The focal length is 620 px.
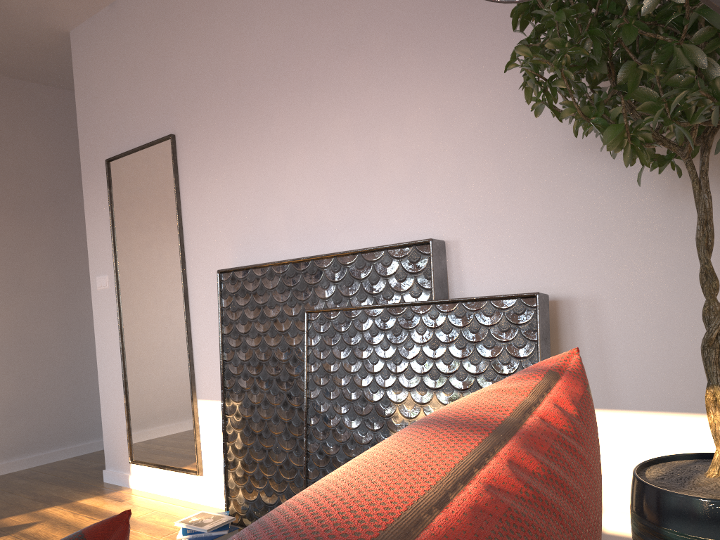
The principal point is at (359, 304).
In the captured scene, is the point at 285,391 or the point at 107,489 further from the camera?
the point at 107,489

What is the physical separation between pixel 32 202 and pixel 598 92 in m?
4.35

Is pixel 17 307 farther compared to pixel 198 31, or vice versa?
pixel 17 307

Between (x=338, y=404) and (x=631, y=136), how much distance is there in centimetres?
146

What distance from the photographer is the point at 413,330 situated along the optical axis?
7.45 ft

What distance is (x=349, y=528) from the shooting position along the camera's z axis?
0.77 ft

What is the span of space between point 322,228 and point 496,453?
2.45 metres

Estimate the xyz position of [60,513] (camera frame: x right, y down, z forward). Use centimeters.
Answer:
(-164, 115, 342)

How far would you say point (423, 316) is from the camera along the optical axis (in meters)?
2.25

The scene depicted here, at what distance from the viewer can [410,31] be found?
2.41 metres

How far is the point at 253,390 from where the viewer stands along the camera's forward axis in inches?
115

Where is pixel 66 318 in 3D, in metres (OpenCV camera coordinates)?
(-2.31, 0.11, 4.89)

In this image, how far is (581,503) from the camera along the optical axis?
0.36 metres

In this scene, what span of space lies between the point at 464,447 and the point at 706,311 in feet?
4.58

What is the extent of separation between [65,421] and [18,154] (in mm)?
2064

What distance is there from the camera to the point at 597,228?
201 centimetres

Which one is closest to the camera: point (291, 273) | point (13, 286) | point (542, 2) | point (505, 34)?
point (542, 2)

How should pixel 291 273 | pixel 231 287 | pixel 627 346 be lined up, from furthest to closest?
pixel 231 287, pixel 291 273, pixel 627 346

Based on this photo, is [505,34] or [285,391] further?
[285,391]

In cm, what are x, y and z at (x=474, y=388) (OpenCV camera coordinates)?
(39, 28, 210)

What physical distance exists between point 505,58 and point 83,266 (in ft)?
13.1

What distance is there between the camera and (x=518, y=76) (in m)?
2.15

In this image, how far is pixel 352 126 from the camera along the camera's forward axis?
2615 mm
